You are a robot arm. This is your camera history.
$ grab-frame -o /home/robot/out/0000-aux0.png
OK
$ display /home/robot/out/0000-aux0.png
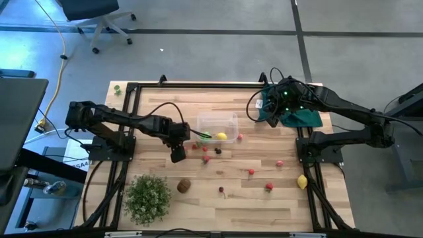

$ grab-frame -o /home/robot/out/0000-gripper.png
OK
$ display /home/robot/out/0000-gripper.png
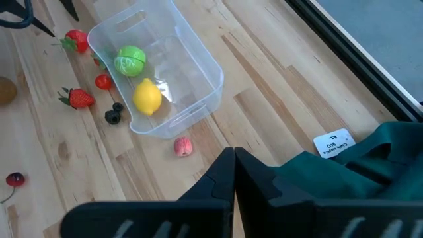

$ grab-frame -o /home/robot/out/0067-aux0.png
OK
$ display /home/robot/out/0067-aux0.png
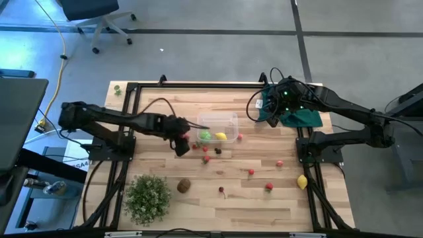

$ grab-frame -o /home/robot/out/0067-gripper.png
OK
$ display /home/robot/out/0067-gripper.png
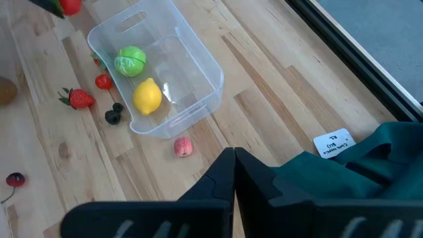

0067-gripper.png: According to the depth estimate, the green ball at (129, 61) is 362 mm from the camera.
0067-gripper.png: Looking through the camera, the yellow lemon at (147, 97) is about 338 mm away.
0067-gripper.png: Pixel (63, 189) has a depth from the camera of 341 mm.
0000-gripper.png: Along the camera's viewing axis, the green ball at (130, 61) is 364 mm out.
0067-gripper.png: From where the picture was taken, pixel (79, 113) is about 382 mm away.
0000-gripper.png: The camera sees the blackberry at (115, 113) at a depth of 363 mm.
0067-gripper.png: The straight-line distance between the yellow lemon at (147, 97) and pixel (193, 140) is 99 mm.
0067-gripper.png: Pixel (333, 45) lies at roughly 369 mm from the camera.
